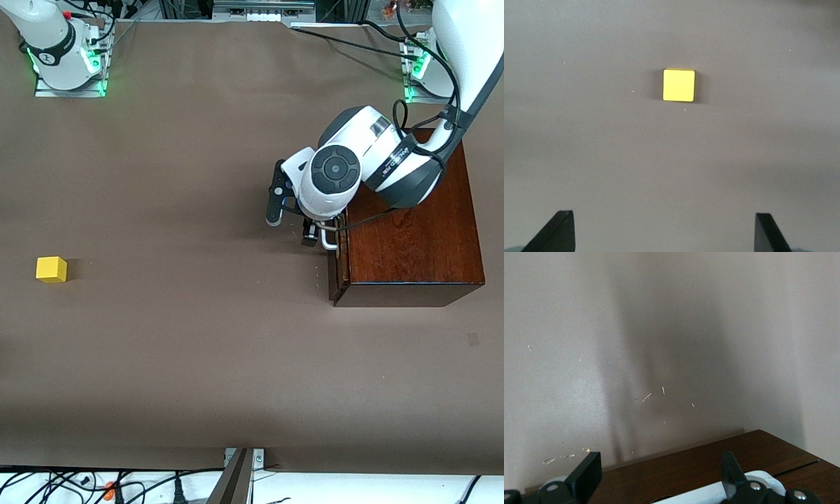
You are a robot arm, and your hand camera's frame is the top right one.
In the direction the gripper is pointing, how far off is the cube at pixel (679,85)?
about 348 mm
